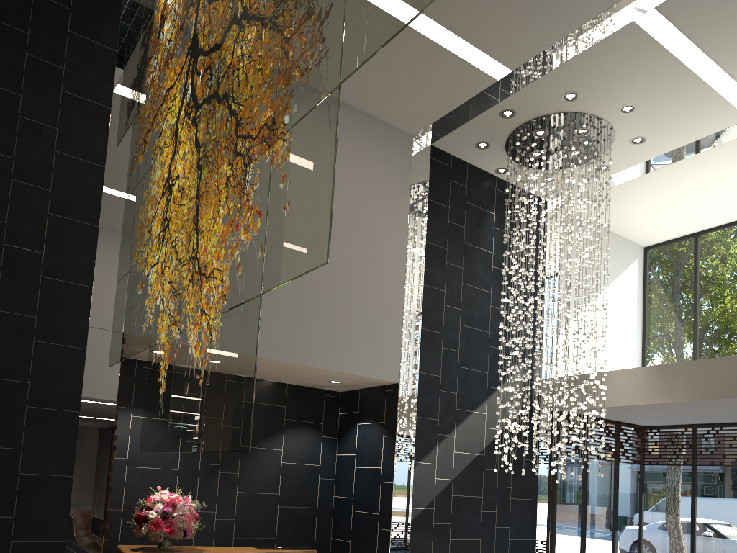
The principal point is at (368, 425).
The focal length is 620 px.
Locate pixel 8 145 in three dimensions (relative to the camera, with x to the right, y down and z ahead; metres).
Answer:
(-3.00, -2.34, 5.17)

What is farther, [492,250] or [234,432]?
[492,250]

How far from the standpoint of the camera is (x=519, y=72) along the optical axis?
6491 millimetres

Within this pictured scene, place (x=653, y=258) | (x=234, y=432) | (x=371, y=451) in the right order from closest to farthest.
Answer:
(x=234, y=432)
(x=371, y=451)
(x=653, y=258)

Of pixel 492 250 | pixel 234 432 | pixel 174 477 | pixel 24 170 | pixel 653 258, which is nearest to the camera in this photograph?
pixel 234 432

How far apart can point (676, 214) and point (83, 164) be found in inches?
327

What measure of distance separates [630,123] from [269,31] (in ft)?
20.6

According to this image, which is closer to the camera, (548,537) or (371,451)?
(371,451)

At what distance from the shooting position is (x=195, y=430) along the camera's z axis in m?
2.62

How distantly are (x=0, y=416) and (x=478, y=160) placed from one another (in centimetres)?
652

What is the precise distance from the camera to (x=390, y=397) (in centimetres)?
761

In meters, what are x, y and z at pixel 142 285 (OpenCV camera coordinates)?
(-1.30, -0.81, 3.57)

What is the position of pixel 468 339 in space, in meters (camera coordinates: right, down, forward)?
(1.32, -1.14, 8.21)

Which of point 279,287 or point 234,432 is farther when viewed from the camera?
point 279,287

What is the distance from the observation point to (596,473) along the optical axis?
9.74 metres

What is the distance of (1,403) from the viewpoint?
16.6 ft

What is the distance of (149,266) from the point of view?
3.49 meters

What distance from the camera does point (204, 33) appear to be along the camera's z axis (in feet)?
10.1

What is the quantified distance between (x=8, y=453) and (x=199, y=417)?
3.35 metres

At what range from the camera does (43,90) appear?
5342 millimetres

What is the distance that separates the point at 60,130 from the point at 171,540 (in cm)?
391

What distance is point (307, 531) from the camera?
321 inches

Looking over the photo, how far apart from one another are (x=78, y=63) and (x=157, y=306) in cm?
373
